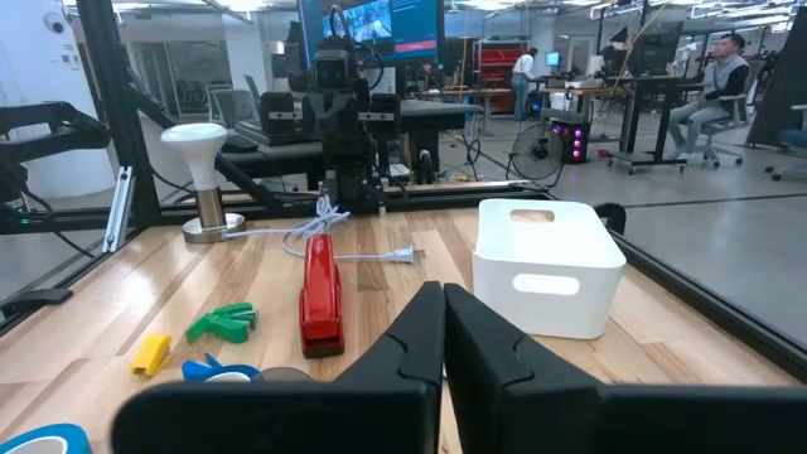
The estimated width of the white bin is 13.1 cm.
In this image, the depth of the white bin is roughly 37.7 cm.
